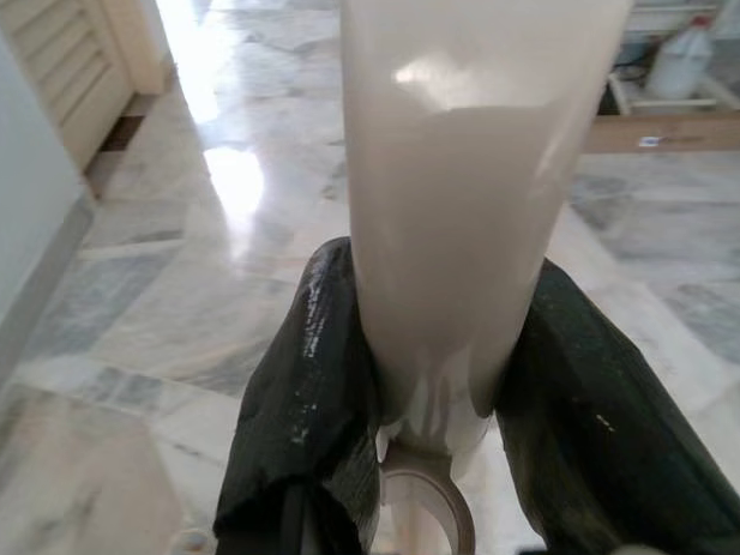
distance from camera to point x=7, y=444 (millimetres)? roughly 860 millimeters
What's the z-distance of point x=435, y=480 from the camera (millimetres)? roughly 78 millimeters
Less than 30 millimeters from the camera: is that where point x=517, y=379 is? no
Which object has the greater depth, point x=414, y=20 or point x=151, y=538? point x=151, y=538
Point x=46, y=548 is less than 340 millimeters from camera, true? no
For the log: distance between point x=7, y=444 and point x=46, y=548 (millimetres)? roughly 202 millimeters
